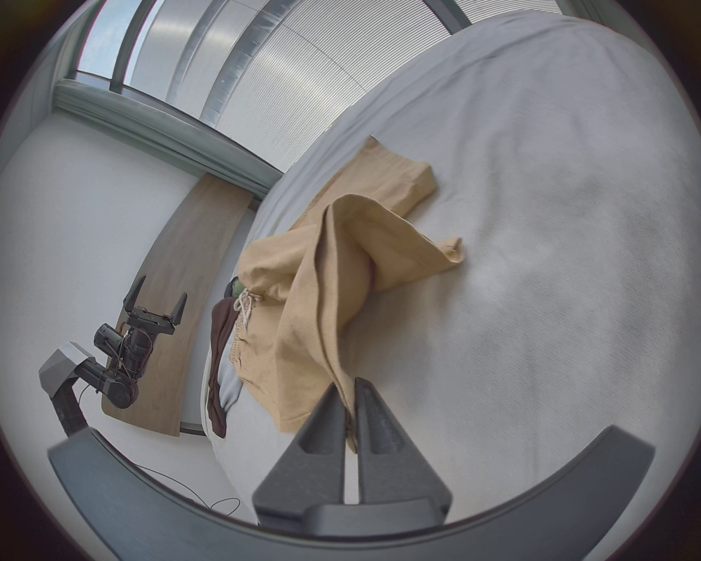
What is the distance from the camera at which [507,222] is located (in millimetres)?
109

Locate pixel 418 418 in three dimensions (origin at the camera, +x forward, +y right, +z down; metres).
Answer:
(0.110, 0.048, 0.095)

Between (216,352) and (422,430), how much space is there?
580mm

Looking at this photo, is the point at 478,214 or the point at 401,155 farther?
the point at 401,155

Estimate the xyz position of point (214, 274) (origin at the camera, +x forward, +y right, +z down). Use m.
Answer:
(0.896, -0.740, -0.038)

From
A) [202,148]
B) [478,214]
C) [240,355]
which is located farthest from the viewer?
[202,148]

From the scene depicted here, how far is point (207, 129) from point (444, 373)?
5.219ft

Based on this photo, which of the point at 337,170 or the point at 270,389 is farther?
the point at 337,170

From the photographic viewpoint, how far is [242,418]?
0.30 m

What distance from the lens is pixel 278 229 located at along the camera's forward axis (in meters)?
0.54

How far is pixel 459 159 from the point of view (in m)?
0.16

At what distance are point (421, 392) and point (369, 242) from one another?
10.9 centimetres

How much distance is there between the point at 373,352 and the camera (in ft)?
0.52

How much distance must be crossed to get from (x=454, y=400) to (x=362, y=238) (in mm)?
119

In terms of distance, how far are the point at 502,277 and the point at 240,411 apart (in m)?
0.49

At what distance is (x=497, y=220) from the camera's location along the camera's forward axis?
11.5cm

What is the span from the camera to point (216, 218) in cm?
99.1

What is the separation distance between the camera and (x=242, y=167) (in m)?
1.01

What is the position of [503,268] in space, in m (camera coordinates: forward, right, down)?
(0.104, 0.102, -0.009)

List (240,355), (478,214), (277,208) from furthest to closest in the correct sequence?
(277,208) → (240,355) → (478,214)

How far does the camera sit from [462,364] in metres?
0.10

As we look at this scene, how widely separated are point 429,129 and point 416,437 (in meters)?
0.34
